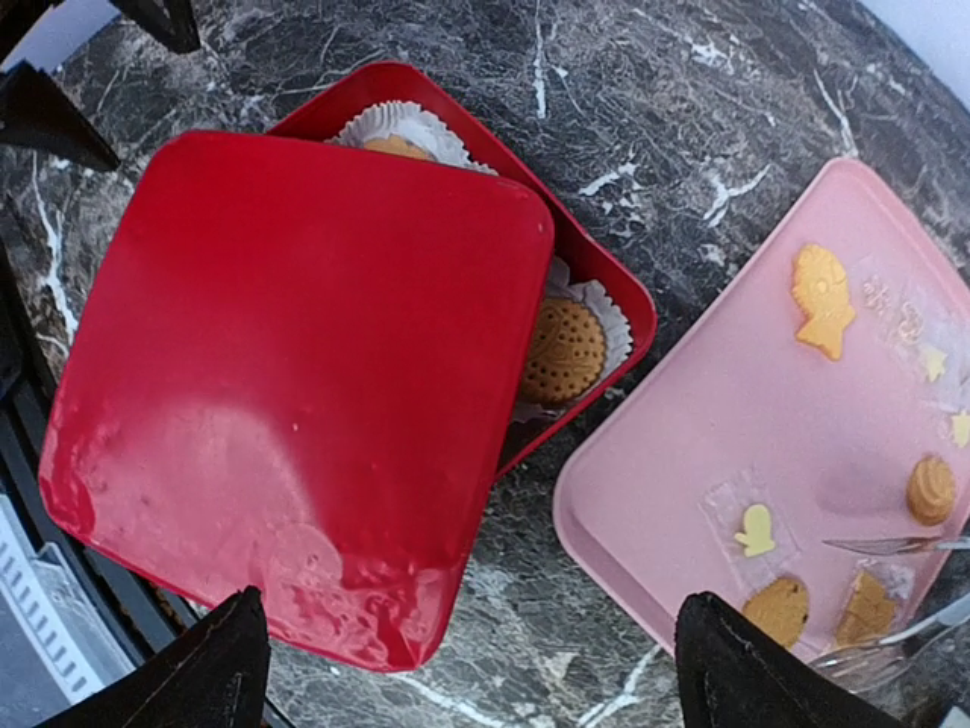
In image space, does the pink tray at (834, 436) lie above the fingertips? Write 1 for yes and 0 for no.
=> 1
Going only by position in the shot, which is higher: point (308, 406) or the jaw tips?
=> point (308, 406)
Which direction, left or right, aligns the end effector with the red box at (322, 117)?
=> left
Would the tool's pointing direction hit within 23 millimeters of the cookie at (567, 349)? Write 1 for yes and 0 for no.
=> 0
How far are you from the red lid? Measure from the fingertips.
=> 105 millimeters
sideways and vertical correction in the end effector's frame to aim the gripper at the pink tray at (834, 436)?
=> right by 195 millimeters / down by 47 millimeters
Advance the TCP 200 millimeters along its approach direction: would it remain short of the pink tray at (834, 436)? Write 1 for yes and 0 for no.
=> 0
